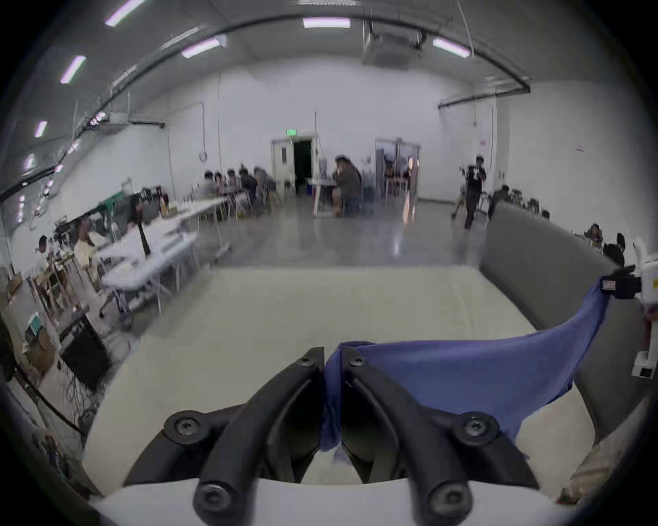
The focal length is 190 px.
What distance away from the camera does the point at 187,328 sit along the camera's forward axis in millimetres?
708

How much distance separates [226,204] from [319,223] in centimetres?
248.4

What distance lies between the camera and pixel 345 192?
3.78 m

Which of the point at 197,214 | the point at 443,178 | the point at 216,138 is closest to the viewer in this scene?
the point at 197,214

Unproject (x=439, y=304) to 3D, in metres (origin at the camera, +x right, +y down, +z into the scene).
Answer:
(0.552, 0.203, 0.865)

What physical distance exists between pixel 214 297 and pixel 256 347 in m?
0.44

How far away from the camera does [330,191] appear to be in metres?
4.10

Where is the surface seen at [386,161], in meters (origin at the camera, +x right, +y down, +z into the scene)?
(1.995, -3.614, 6.070)

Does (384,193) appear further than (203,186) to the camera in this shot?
Yes

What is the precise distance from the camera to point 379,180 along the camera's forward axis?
633.5cm

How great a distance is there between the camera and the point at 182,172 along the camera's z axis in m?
5.64

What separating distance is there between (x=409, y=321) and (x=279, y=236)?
2774mm

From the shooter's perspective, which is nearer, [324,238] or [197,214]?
[197,214]

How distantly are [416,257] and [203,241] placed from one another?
138.63 inches

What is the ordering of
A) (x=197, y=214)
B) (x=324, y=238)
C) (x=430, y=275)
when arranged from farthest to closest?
1. (x=324, y=238)
2. (x=197, y=214)
3. (x=430, y=275)

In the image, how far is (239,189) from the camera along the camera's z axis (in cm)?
407.7

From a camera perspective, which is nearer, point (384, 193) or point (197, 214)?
point (197, 214)

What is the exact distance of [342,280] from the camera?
107.6 cm

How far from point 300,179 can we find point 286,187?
0.55 m

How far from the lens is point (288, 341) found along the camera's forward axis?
2.290 feet

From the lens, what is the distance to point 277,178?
6173mm

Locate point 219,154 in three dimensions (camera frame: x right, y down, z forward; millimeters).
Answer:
(-3904, -3892, 5556)

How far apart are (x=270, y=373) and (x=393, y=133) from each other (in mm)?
7312
